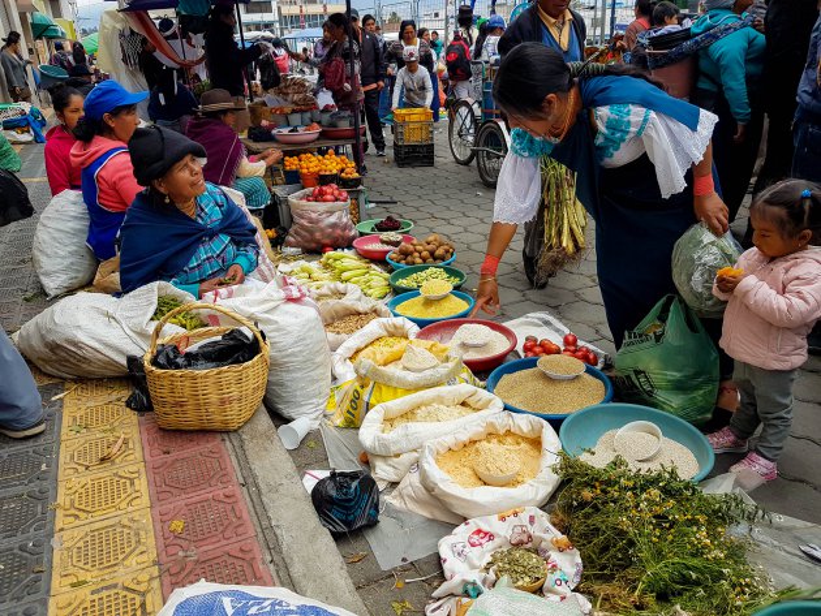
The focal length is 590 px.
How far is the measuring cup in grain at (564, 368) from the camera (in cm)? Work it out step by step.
Endpoints: (536, 366), (585, 366)
Physical span: about 25.2 cm
Span in the image = 585 - 536 = 49 px
Distance from the camera = focal length * physical span / span in the image = 590 * 25.2 / 49 = 303.4 cm
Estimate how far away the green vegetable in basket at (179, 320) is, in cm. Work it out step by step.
Endpoints: (155, 310), (207, 323)
Physical span: about 29.1 cm
Span in the image = sqrt((207 - 155)^2 + (323 - 310)^2) = 54 px
Distance from the camera = focal length * physical span / span in the image = 590 * 29.1 / 54 = 317.9 cm
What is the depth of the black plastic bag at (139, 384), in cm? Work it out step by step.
Endpoints: (130, 355), (140, 413)
Physical span: about 29.0 cm
Span in the image = sqrt((140 - 130)^2 + (413 - 355)^2) = 59 px
Distance from the camera = focal length * physical span / span in the image = 590 * 29.0 / 59 = 290.0 cm
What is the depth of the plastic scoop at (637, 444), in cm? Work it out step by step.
Endpoints: (613, 441), (662, 441)
Physical span: about 20.6 cm
Span in the image = 662 - 613 = 49 px
Distance from the camera = focal length * physical span / span in the image = 590 * 20.6 / 49 = 248.0 cm
